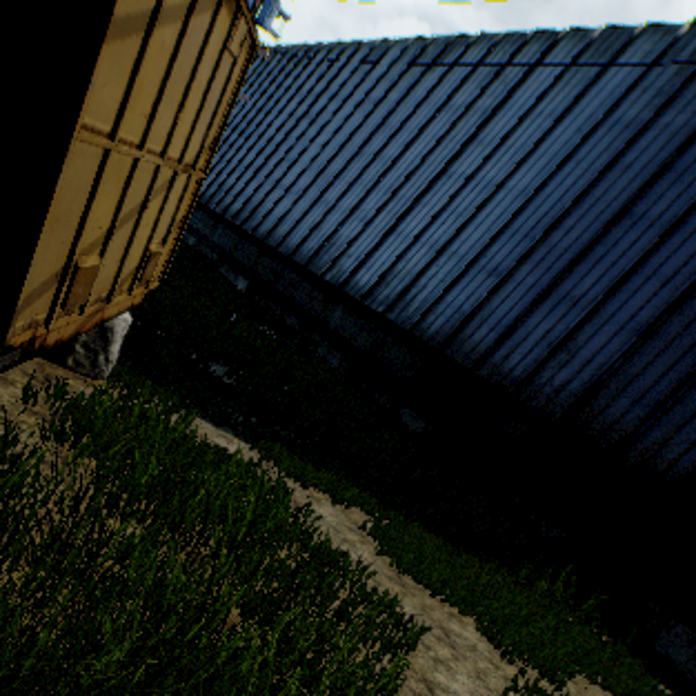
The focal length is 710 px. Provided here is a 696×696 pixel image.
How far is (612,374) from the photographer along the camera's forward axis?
14.6 metres

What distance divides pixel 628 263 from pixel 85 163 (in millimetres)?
13437

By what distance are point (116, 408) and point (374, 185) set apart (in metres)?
20.1

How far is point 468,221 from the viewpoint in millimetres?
20842

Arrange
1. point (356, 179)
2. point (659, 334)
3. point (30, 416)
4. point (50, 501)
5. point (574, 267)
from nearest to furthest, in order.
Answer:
point (50, 501) < point (30, 416) < point (659, 334) < point (574, 267) < point (356, 179)

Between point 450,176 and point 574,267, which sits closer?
point 574,267

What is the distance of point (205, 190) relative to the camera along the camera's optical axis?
37671 mm

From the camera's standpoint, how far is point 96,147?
17.0 ft

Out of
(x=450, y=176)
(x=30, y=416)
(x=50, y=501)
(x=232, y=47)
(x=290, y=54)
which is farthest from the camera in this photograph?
(x=290, y=54)

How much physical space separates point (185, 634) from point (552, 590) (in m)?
7.75

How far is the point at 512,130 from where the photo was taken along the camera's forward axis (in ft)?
72.9

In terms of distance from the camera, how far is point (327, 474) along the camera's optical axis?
967 centimetres

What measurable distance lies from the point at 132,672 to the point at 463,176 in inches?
820

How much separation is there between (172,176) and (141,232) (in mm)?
754

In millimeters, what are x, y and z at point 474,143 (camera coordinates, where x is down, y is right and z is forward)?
(-5764, 3456, 23209)

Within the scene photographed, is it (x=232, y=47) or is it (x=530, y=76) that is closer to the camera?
(x=232, y=47)

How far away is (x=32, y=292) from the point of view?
5.00m

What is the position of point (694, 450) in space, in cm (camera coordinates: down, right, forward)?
(181, 559, 1258)

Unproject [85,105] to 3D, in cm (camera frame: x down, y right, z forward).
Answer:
(-146, -165, 452)

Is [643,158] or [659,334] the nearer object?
[659,334]

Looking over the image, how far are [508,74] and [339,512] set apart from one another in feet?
62.8

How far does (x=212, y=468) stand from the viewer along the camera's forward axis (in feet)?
22.2

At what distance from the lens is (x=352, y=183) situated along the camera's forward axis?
26921 millimetres
